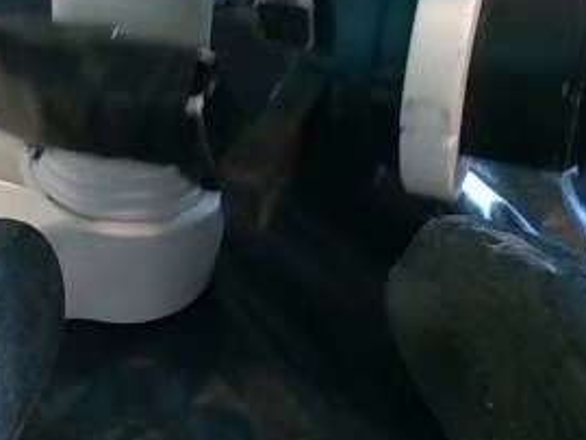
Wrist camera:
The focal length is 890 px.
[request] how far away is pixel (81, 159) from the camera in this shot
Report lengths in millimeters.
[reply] 174 mm
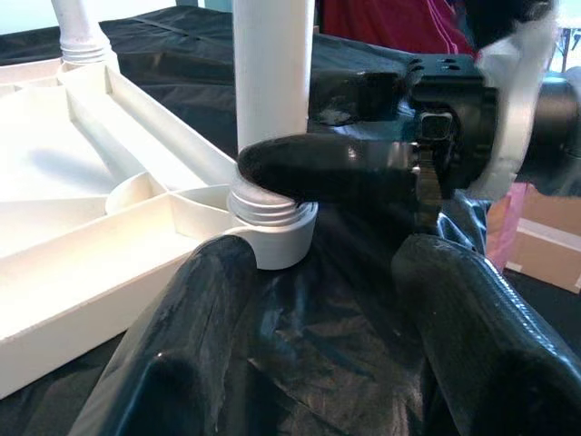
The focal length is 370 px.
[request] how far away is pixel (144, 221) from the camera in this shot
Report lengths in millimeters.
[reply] 179 mm
